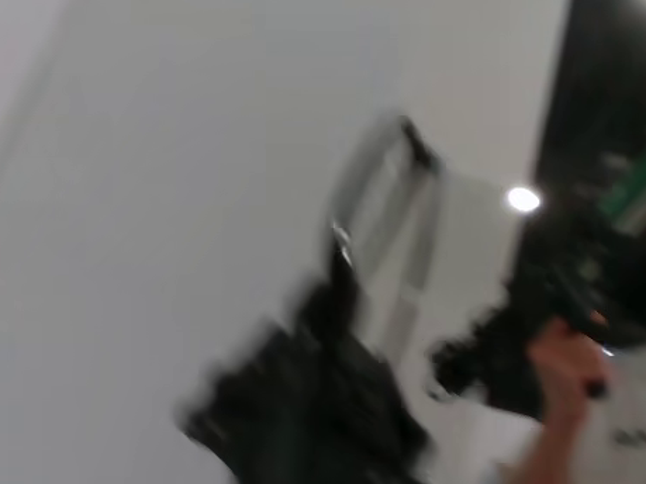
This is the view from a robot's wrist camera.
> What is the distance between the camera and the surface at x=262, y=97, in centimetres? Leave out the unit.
96.1
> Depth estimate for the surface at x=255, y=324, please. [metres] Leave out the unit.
0.862
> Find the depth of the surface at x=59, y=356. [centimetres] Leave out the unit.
82.4
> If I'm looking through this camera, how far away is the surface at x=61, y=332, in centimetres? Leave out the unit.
83.2
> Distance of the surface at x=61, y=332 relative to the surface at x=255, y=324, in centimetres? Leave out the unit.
18.6
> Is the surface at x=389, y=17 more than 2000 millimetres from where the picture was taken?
no
